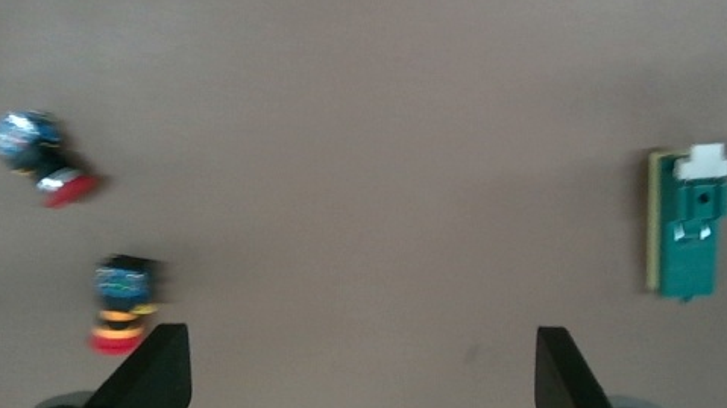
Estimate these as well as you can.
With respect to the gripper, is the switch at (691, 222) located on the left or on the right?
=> Right.
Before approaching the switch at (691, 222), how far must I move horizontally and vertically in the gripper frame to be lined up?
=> Right: 9.7 inches; down: 1.3 inches.
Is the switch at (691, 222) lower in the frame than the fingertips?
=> No.
